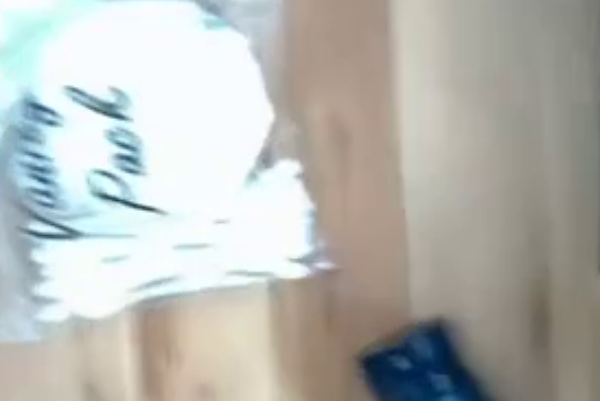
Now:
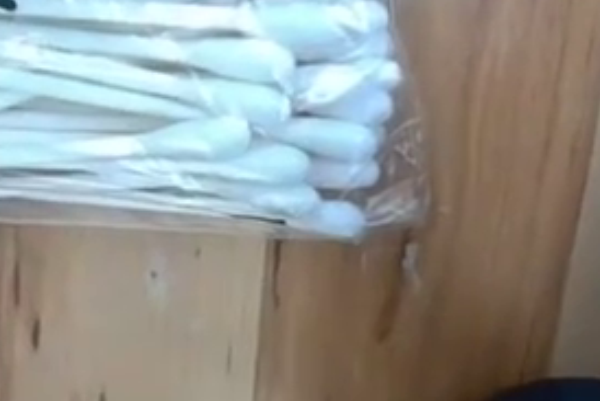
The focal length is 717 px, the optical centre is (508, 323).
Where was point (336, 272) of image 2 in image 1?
[300, 295]
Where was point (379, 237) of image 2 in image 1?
[317, 275]
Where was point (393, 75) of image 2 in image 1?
[308, 206]
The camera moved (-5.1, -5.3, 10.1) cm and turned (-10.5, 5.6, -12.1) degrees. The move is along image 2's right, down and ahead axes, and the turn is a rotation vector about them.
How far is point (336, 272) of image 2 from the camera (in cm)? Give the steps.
Same point in image 1: (300, 295)
Lens distortion: small
With the camera's turn undone = (300, 295) rotated by (10.5, -5.6, 12.1) degrees = (240, 104)
Shift in y = 104 - 272 = -168 px
Pixels from centre = 104 - 323 = -219 px
Depth = (focal length * move down - pixels from centre * move ahead) / shift = (717 * (-5.3) - (-219) * 10.1) / (-168) = (-3800.1 - (-2211.9)) / (-168) = -1588.2 / (-168) = 9.5 cm
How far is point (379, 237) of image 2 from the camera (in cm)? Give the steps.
Same point in image 1: (317, 275)
Lens distortion: small
With the camera's turn undone = (317, 275) rotated by (10.5, -5.6, 12.1) degrees = (262, 87)
Shift in y = 87 - 237 = -150 px
Pixels from centre = 87 - 323 = -236 px
Depth = (focal length * move down - pixels from centre * move ahead) / shift = (717 * (-5.3) - (-236) * 10.1) / (-150) = (-3800.1 - (-2383.6)) / (-150) = -1416.5 / (-150) = 9.4 cm
